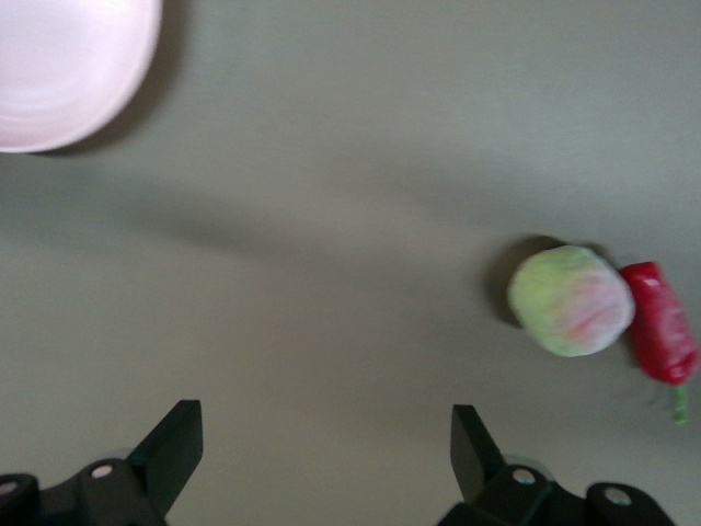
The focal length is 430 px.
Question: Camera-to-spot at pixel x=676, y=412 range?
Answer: 39.0 cm

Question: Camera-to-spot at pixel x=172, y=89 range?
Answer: 26.9 cm

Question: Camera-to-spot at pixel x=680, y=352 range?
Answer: 33.1 cm

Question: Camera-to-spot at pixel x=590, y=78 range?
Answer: 28.3 cm

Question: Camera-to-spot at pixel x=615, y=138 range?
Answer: 29.8 cm

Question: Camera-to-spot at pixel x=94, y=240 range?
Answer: 30.2 cm

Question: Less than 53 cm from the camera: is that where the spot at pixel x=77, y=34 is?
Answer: yep

